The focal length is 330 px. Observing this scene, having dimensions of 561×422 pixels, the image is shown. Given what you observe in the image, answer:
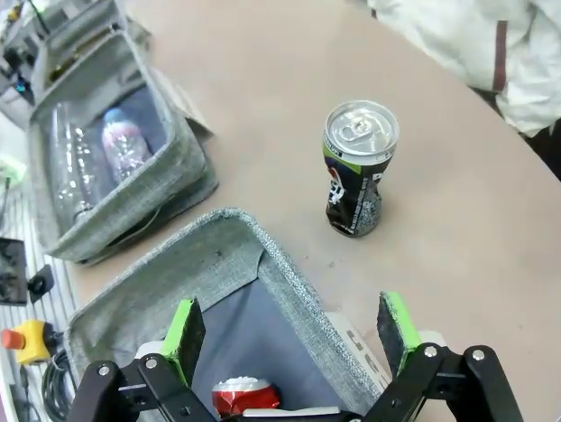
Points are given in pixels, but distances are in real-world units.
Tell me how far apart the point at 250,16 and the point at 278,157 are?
336 millimetres

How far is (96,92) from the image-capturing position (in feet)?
1.523

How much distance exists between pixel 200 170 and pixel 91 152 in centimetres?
17.6

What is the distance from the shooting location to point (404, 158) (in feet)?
1.164

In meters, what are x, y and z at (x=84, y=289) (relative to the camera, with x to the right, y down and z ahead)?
(-0.250, 0.099, 0.360)

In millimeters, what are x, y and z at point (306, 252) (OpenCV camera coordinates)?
(26, 42, 331)

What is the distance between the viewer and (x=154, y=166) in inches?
11.88

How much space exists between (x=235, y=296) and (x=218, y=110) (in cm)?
25.9

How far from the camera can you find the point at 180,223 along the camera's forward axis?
0.372 meters

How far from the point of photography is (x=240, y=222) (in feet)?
0.901

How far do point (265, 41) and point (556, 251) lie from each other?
0.510 m

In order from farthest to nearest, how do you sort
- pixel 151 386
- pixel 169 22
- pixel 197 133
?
pixel 169 22, pixel 197 133, pixel 151 386

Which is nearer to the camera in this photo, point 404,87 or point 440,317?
point 440,317

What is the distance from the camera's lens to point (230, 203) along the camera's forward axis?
0.371 m

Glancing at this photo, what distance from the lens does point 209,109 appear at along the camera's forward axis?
44.3 cm

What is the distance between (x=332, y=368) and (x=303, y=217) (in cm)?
15.7

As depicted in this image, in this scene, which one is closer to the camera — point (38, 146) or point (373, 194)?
point (373, 194)

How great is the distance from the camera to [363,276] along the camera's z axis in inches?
12.16

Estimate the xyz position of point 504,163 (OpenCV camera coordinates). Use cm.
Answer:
(26.8, -5.9, 32.7)

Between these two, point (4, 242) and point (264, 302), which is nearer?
point (264, 302)

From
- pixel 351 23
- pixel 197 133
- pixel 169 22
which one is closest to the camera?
pixel 197 133

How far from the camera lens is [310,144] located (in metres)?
0.386

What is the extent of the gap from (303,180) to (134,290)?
0.701 feet
